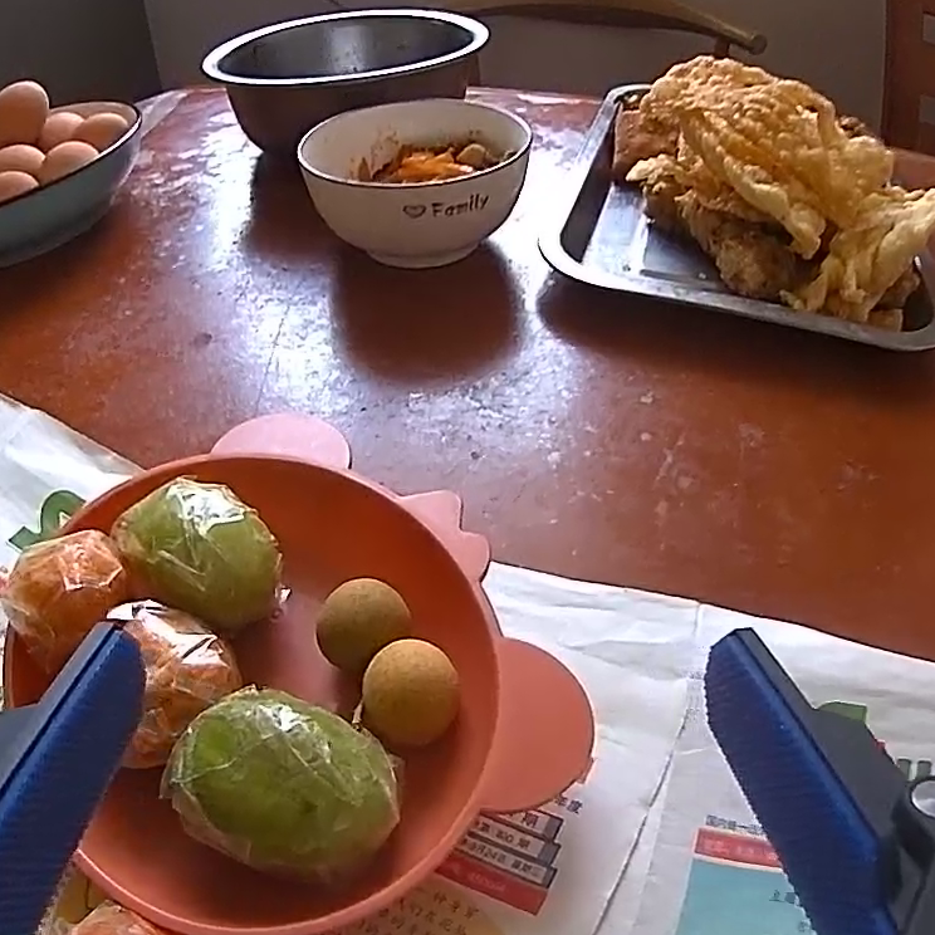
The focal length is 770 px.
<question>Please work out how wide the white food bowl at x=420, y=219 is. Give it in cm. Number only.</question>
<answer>10.0</answer>
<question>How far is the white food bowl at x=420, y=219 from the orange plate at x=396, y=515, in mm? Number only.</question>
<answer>159</answer>
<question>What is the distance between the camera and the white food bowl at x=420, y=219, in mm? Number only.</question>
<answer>334</answer>
